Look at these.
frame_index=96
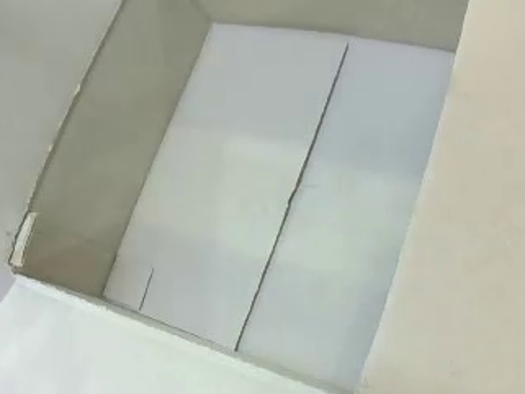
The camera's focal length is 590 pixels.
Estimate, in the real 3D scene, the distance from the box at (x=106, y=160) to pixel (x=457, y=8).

25.7 centimetres

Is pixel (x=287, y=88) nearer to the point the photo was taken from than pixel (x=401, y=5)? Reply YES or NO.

NO

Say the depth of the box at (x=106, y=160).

41.1 centimetres

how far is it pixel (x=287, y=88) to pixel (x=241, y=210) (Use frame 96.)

9.8 centimetres

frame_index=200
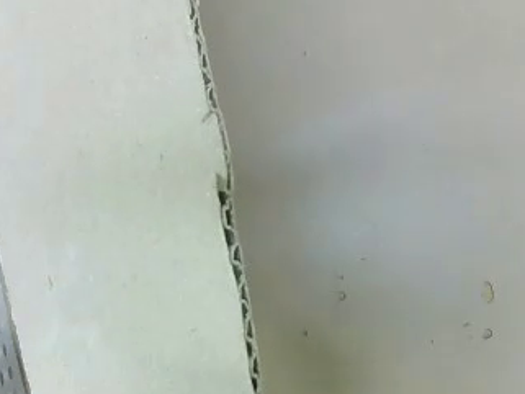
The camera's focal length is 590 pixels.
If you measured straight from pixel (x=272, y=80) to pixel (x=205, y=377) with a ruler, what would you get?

20.1 centimetres

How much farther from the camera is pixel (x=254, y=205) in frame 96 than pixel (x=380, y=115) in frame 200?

12.6 centimetres

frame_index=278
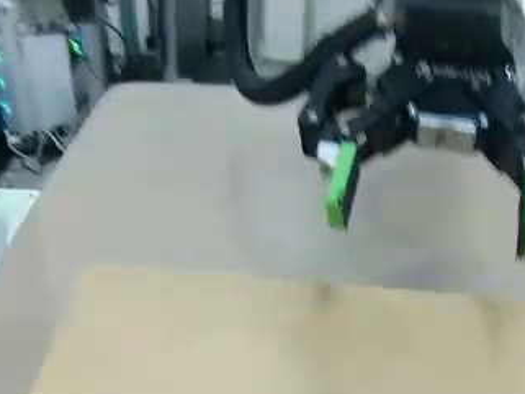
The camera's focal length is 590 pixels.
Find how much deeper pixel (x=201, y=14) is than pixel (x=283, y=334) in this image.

224.7 centimetres

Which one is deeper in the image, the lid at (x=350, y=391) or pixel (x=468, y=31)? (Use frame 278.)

pixel (x=468, y=31)

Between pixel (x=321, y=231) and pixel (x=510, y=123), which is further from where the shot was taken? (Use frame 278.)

pixel (x=321, y=231)

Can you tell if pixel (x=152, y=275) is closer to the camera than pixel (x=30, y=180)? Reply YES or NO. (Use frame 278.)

YES

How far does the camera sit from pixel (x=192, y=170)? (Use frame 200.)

10.6 centimetres

